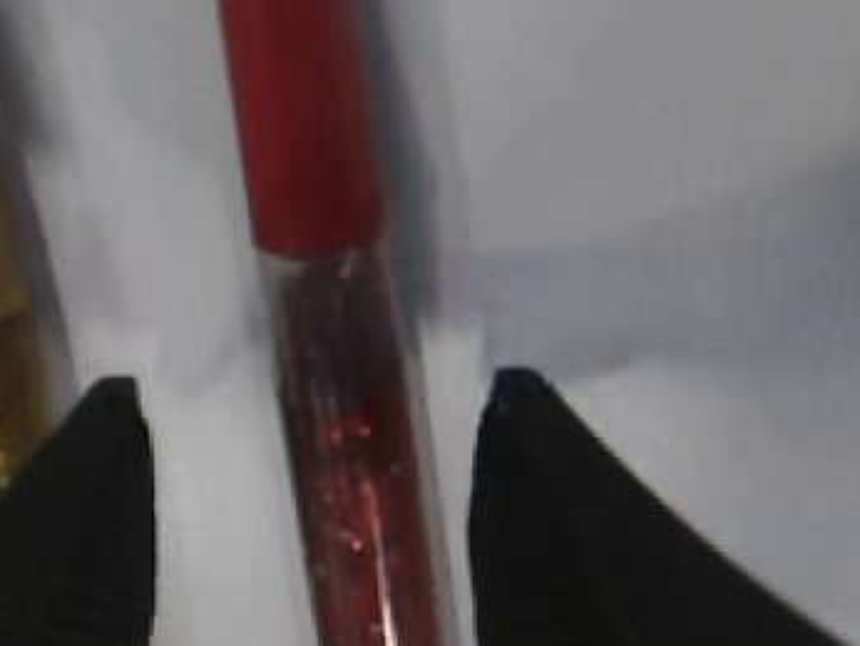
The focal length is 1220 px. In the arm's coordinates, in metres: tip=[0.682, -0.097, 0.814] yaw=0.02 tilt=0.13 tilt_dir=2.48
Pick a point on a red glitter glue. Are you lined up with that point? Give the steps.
Red glitter glue: pixel (359, 473)
Where the gripper would land: (307, 393)
Offset right in the picture ≈ 0.006 m
Offset up in the picture ≈ -0.008 m
Picture right, in the arm's axes = (cos(yaw), sin(yaw)) = (cos(0.02), sin(0.02)) = (1.000, 0.020)
Picture up, in the arm's axes = (-sin(yaw), cos(yaw)) = (-0.020, 1.000)
Move = offset right × picture right + offset up × picture up = 0.006 × (1.000, 0.020) + (-0.008) × (-0.020, 1.000) = (0.006, -0.008) m
Goal = tip + move = (0.682, -0.097) + (0.006, -0.008) = (0.688, -0.105) m
Distance to move = √(0.006² + (-0.008)²) = 0.010 m
Lined up (within 0.02 m)? 0.010 < 0.02, so yes
